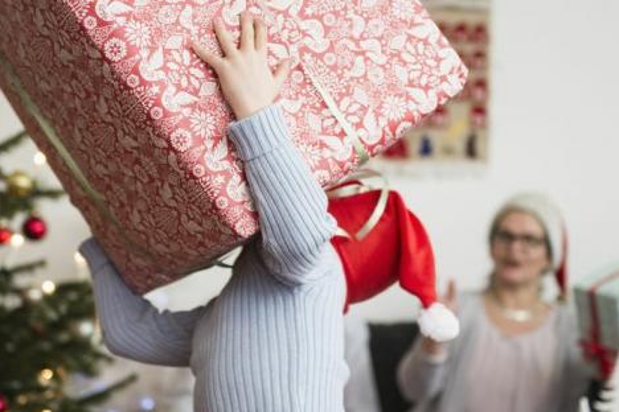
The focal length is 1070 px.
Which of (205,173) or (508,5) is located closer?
(205,173)

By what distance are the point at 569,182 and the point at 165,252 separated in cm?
259

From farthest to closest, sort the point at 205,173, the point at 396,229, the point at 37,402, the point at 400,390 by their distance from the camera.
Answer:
the point at 400,390 > the point at 37,402 > the point at 396,229 > the point at 205,173

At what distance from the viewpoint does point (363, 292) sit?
1.46 m

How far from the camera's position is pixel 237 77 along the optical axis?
120 cm

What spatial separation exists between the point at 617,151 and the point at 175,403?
174cm

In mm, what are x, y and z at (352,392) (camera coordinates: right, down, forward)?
(125, 546, 3102)

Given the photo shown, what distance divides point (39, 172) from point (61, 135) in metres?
2.25

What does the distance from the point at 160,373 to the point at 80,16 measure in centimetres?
236

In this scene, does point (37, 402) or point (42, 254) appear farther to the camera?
point (42, 254)

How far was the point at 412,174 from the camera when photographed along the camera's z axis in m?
3.63

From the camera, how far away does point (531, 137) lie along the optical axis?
367 centimetres

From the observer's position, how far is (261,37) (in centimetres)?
124

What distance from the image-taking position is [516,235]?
308 cm

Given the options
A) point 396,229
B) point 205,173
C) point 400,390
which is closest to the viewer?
point 205,173

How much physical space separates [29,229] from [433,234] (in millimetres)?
1481

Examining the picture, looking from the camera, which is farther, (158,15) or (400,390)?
(400,390)

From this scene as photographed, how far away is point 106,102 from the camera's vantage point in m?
1.22

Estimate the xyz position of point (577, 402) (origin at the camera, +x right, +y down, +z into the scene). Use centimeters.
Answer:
(77, 56, 306)

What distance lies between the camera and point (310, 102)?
1262 millimetres

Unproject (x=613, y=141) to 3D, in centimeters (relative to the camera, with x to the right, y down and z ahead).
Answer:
(104, -22, 370)

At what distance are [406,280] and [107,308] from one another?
1.35 feet

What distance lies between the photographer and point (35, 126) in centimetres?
147
